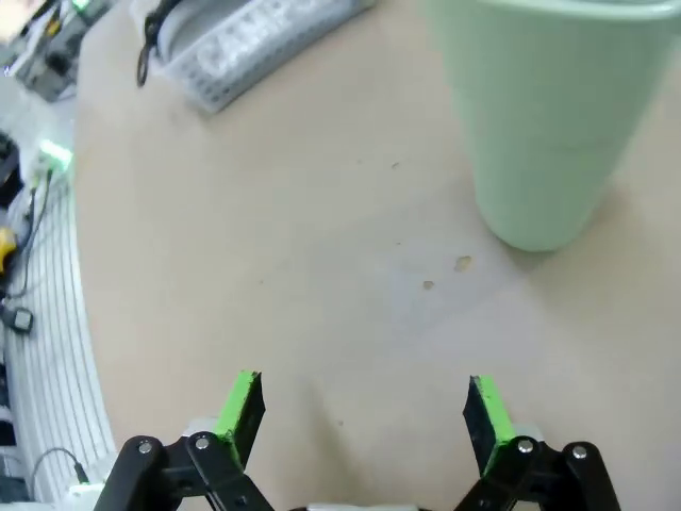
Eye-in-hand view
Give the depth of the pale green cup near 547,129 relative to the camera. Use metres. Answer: 0.093 m
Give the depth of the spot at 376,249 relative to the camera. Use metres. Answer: 0.223 m
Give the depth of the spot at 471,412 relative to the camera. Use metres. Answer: 0.124 m
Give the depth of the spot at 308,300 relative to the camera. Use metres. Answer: 0.227 m
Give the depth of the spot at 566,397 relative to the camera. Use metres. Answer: 0.161 m
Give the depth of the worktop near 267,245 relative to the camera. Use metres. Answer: 0.251 m
